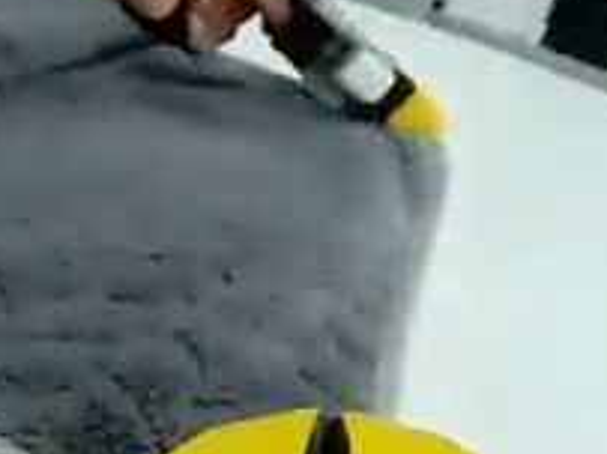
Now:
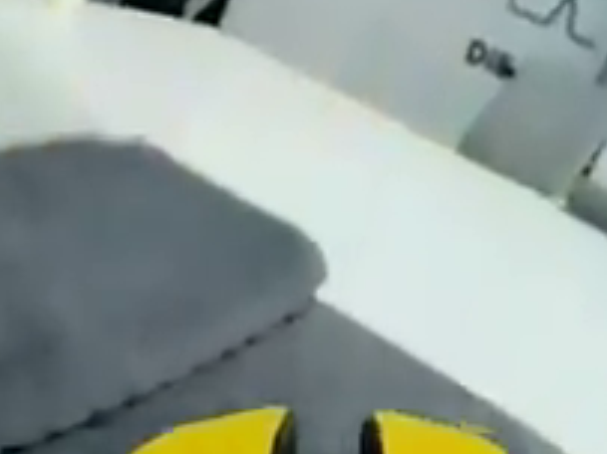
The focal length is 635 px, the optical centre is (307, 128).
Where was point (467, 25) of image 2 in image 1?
out of view
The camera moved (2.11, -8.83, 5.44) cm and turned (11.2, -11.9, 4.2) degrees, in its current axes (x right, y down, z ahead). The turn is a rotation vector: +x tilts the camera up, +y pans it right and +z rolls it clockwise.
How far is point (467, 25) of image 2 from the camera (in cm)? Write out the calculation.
Match in image 1: out of view, so can't triangulate
Depth ≈ 273.1 cm
